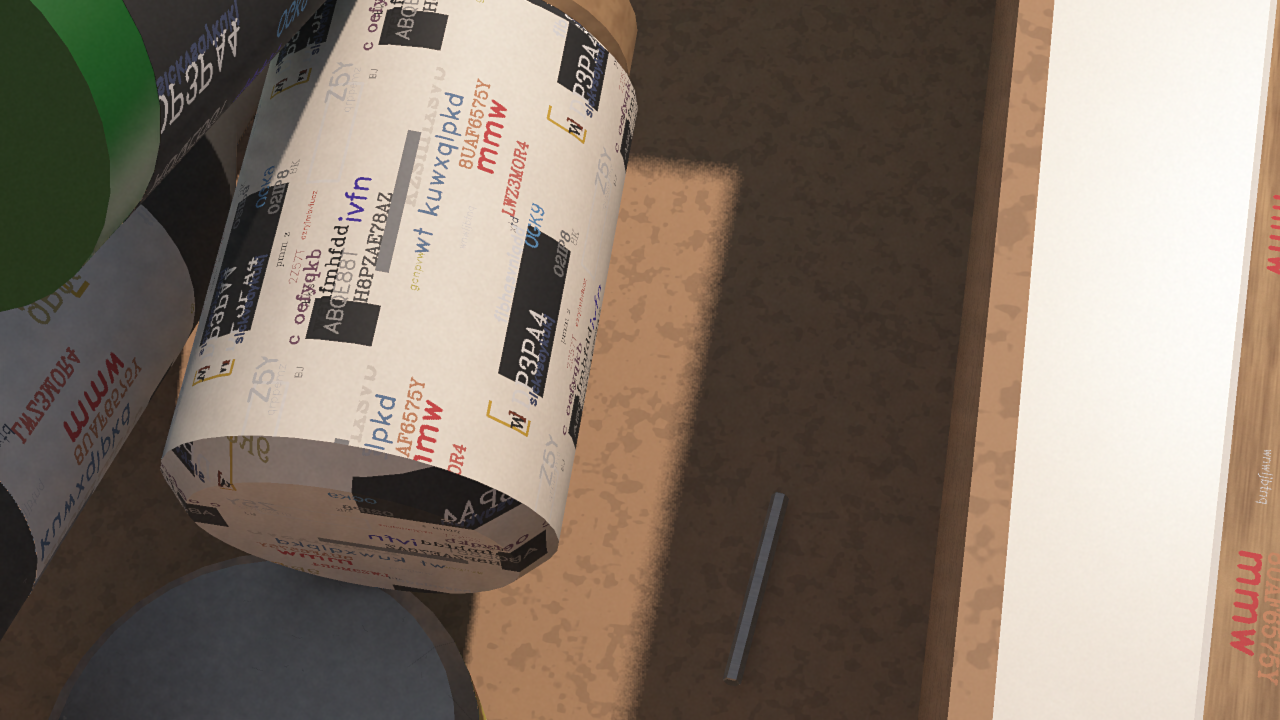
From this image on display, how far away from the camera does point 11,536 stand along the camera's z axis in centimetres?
31.7

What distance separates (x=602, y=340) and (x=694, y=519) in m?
0.05

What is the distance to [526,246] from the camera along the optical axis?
32.0 cm

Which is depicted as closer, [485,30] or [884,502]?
[485,30]

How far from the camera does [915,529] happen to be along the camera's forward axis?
39.4 cm

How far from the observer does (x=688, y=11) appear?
48.2 centimetres

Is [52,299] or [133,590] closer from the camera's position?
[52,299]

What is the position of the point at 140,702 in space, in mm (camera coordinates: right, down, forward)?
(-95, 65, 347)

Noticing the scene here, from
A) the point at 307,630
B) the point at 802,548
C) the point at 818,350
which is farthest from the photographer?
the point at 818,350

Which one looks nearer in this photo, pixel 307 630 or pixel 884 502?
pixel 307 630

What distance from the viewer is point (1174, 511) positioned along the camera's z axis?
0.40m

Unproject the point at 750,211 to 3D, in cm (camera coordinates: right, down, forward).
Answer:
(2.7, -3.6, 44.4)

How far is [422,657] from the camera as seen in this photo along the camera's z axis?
348 mm

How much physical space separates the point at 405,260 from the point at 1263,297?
99.9 cm

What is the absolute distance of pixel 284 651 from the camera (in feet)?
1.15

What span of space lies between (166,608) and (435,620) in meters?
0.05

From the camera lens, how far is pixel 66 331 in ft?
1.11

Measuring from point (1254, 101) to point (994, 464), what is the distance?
279mm

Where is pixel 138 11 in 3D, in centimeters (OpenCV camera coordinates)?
(-6.6, -4.6, 24.0)

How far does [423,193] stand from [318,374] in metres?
0.04

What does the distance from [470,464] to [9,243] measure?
8.8cm

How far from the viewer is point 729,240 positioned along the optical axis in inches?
17.32

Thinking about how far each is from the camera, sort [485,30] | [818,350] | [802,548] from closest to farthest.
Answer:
[485,30] < [802,548] < [818,350]
